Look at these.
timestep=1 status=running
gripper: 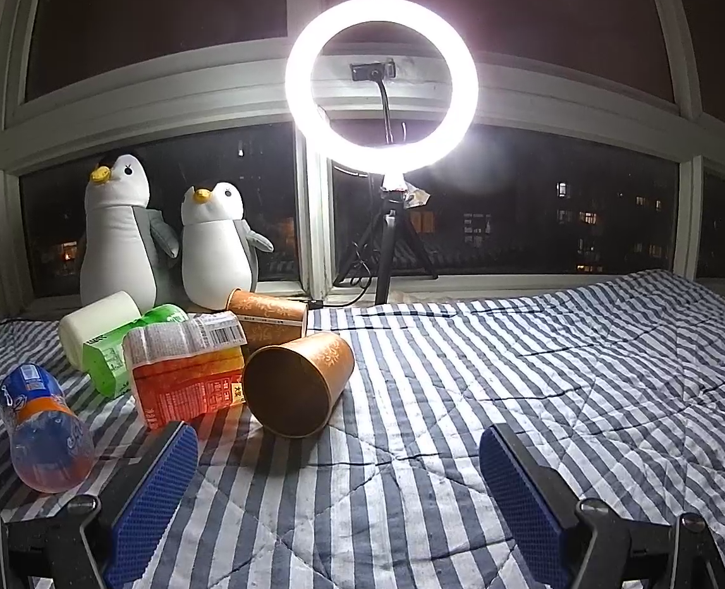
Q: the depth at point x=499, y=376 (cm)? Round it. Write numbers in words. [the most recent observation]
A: Thirty-eight centimetres
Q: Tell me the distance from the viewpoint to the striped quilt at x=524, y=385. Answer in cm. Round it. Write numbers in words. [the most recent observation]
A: Thirty-six centimetres
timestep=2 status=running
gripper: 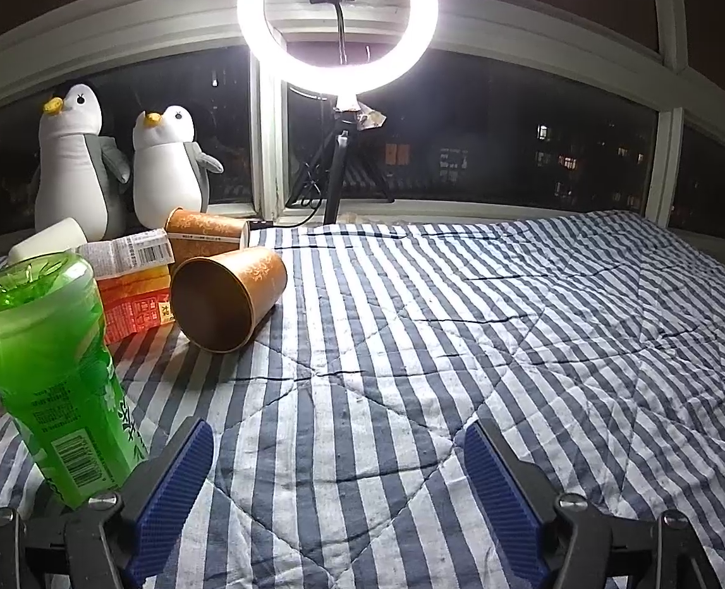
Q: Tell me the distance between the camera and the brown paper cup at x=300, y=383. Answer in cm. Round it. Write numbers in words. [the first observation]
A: Thirty-two centimetres
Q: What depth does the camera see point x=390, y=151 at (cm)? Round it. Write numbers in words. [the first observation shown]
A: Fifty-six centimetres
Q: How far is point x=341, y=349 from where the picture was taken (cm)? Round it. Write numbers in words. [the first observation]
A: Thirty-four centimetres
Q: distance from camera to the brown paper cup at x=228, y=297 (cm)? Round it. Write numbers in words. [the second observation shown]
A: Thirty-two centimetres
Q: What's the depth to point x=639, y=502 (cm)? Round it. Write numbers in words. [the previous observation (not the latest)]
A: Nineteen centimetres
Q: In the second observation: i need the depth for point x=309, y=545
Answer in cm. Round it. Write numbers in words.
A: Fifteen centimetres
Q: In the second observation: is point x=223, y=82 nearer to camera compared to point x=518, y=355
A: No
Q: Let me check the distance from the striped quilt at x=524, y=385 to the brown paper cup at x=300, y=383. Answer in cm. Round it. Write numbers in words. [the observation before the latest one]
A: Twenty-two centimetres
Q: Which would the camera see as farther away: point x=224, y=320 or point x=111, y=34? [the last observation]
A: Point x=111, y=34
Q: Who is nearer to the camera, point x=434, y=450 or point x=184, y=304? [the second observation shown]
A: Point x=434, y=450
